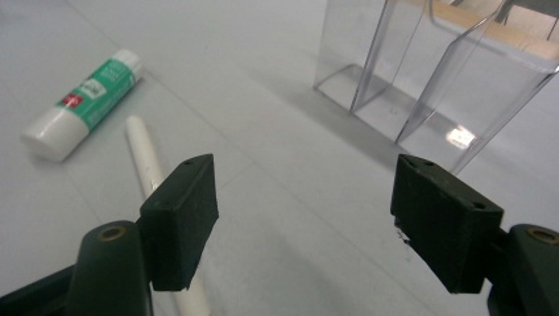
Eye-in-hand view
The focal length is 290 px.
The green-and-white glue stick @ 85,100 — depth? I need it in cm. about 18.8 cm
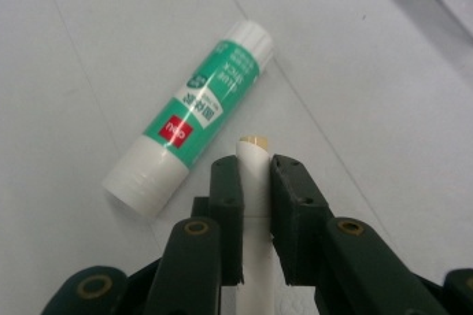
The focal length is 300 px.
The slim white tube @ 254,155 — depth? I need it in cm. about 9.3 cm
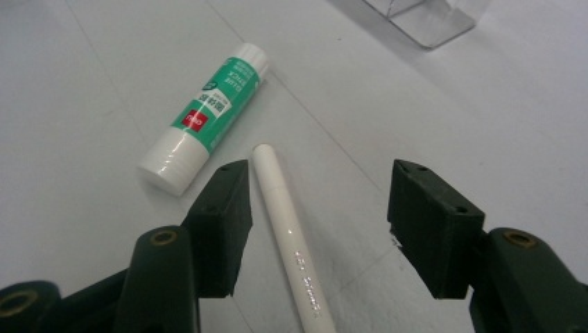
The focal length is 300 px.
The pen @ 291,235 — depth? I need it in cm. about 13.9 cm
